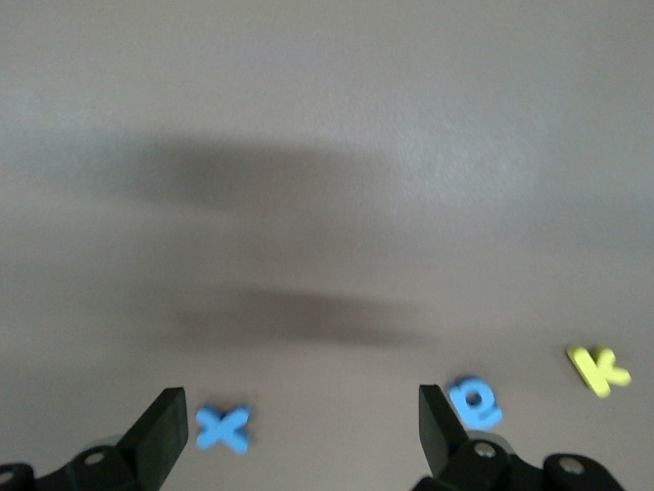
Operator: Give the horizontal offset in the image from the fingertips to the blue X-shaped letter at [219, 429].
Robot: Left by 5.5 cm
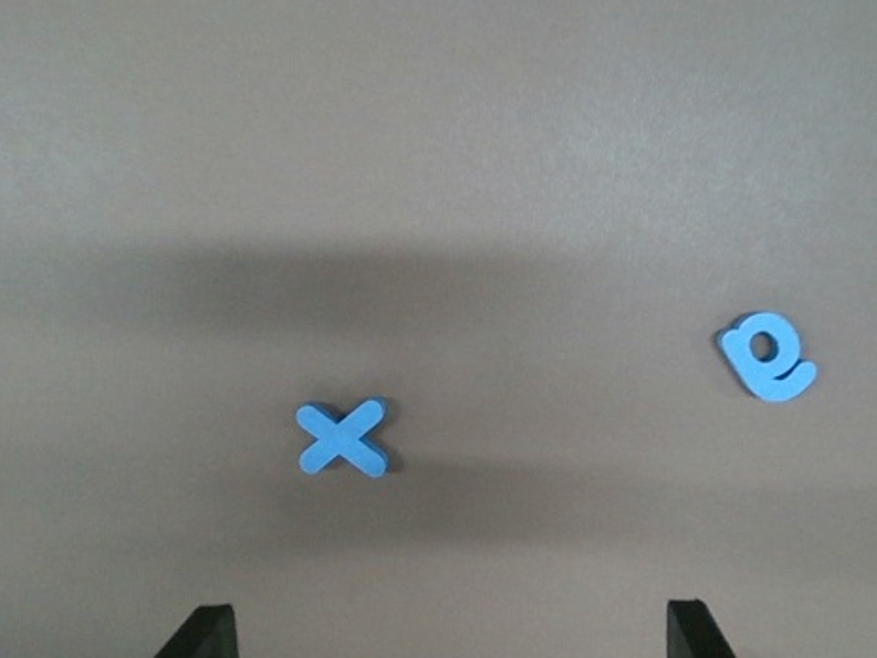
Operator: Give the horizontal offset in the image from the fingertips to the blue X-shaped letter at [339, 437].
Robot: Left by 4.6 cm
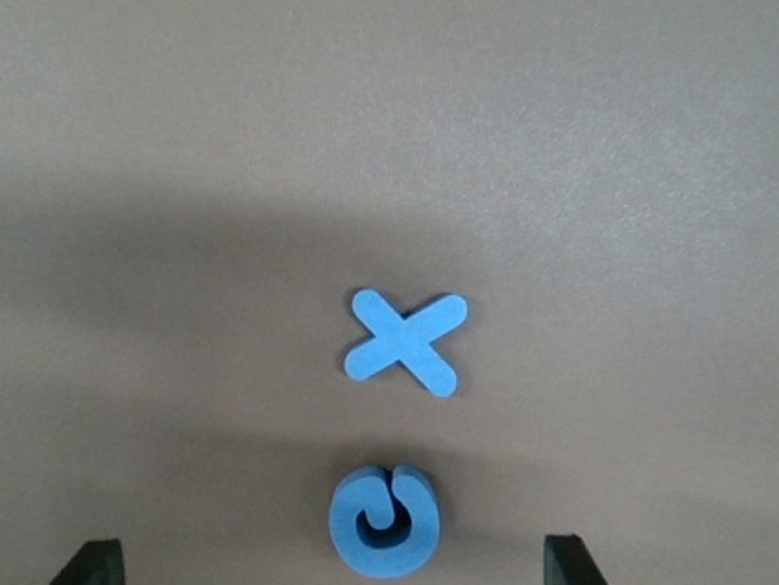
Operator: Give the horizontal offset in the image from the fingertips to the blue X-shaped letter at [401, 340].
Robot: Right by 1.6 cm
